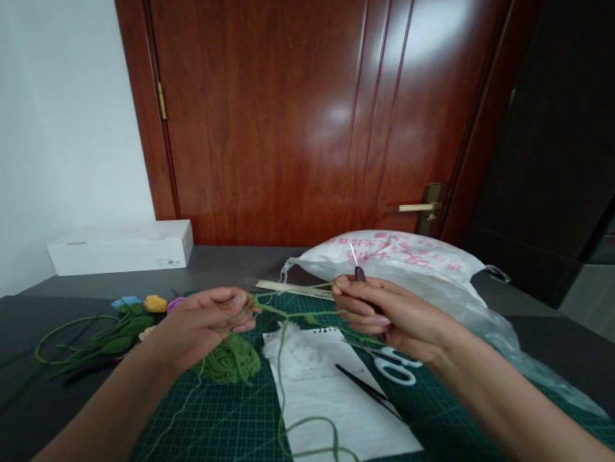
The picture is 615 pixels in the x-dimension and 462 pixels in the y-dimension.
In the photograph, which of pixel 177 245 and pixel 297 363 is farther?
pixel 177 245

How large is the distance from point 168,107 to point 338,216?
71.9 cm

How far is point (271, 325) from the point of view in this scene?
0.481 metres

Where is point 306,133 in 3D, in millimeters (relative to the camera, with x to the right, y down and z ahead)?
(-8, -407, 783)

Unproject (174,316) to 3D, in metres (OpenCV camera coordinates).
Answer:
(-0.133, 0.114, 0.233)

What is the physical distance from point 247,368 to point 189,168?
0.768 m

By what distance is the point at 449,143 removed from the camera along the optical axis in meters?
0.840

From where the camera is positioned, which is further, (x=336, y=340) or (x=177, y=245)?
(x=177, y=245)

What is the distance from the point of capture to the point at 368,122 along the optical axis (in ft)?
2.596

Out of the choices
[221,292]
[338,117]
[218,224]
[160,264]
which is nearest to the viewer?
[221,292]

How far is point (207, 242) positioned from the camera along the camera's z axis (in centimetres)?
91.5

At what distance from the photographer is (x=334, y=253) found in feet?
1.809

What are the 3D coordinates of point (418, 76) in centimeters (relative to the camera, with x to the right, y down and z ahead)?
(30.0, -57.0, 74.7)

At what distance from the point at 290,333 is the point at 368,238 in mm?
301

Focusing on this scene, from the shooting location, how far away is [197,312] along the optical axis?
9.37 inches

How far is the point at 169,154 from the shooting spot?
2.475 feet

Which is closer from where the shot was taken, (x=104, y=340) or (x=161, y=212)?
(x=104, y=340)

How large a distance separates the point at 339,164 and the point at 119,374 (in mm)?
824

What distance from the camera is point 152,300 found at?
0.455m

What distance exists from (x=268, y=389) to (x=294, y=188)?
2.284 ft

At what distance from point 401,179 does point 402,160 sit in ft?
0.264

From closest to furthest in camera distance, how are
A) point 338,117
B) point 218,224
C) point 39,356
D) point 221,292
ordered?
point 221,292 < point 39,356 < point 338,117 < point 218,224

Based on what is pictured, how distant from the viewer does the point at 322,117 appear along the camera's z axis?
2.515 feet
